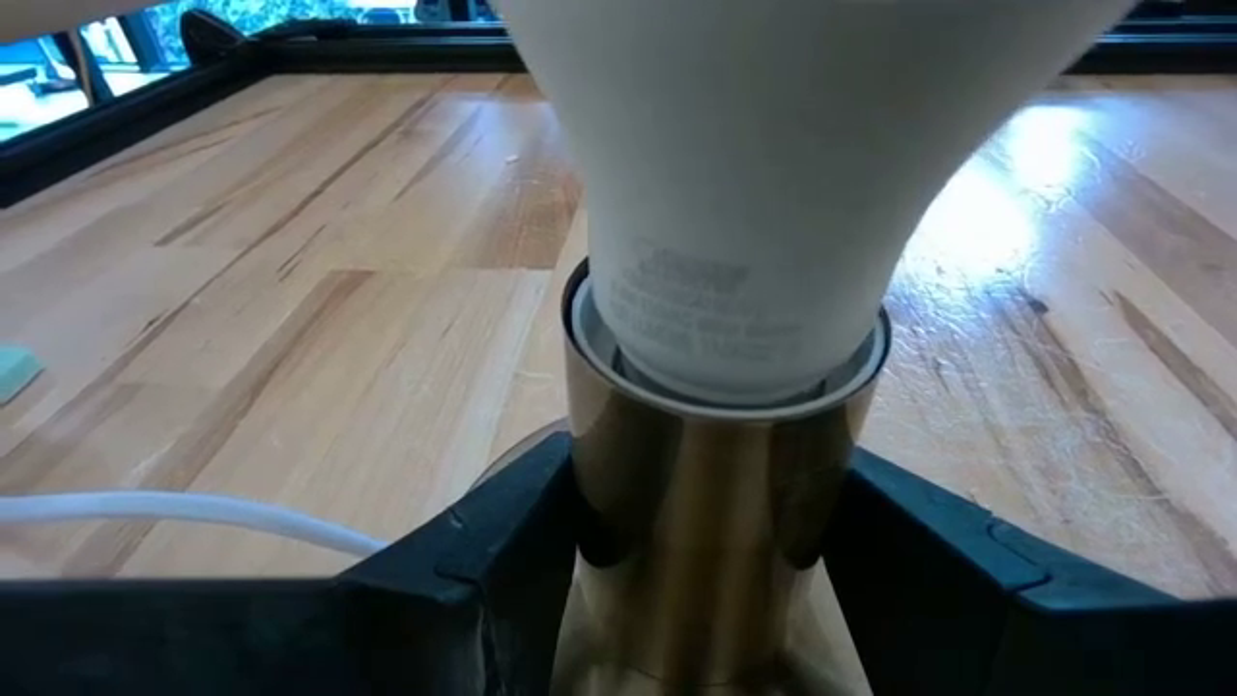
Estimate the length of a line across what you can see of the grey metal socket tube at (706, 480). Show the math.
Physical size: about 3.6 cm
Edge pixels: (577, 478), (839, 484)
Apparent size = sqrt((839 - 577)^2 + (484 - 478)^2) = 262 px
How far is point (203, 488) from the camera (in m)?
0.156
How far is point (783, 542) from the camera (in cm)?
8.6
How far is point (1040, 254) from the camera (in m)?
0.240
